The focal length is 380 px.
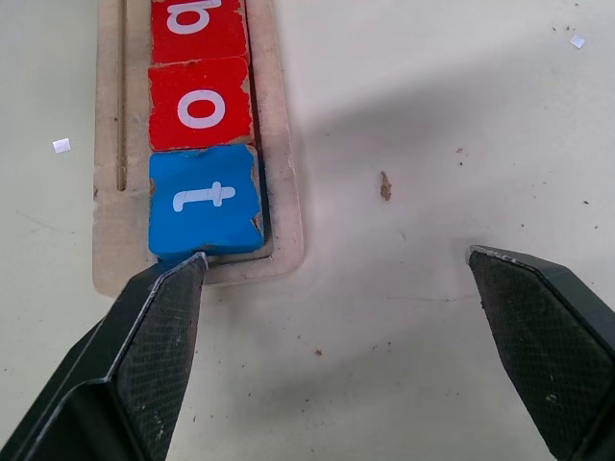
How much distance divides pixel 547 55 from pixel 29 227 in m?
0.183

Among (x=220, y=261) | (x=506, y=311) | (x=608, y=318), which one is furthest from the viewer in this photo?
(x=220, y=261)

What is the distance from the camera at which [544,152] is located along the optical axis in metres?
0.123

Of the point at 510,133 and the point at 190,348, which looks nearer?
the point at 190,348

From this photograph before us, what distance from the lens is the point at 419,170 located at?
0.398 feet

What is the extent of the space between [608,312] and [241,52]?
11.4 cm

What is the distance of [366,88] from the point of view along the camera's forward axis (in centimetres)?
13.0

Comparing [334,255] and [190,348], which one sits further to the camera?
[334,255]

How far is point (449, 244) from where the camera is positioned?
0.375 ft

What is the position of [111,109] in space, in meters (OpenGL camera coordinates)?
(-0.064, 0.041, -0.126)

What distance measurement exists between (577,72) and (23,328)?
19.7 centimetres

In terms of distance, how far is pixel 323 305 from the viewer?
4.31 inches

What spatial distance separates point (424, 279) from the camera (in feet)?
0.366

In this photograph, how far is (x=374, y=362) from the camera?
0.345ft

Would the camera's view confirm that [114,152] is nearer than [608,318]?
No

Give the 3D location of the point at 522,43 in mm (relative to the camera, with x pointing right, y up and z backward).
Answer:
(79, 67, -135)

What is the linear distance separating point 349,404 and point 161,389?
53 mm

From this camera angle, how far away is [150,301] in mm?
68

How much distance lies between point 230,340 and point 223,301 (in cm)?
1.1

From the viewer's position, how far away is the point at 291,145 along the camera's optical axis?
0.122 metres

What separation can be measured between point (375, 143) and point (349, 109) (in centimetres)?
1.5

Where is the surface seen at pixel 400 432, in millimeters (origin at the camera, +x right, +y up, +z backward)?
(26, -53, -99)

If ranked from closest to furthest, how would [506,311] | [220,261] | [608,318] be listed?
1. [608,318]
2. [506,311]
3. [220,261]
